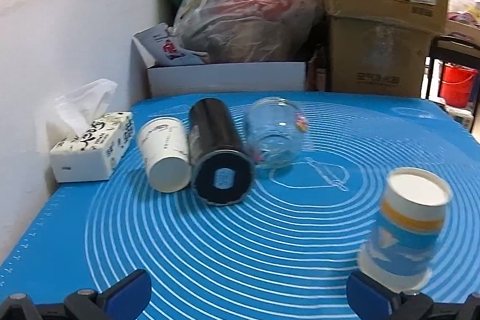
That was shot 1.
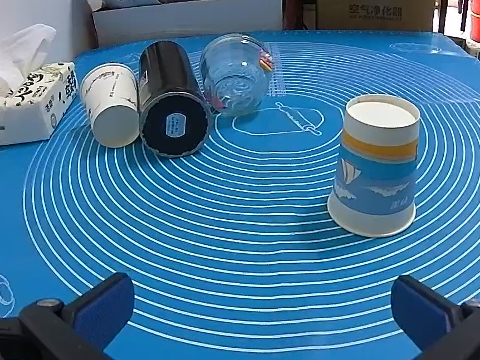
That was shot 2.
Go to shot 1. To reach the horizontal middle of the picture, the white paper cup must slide right.
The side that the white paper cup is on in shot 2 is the right.
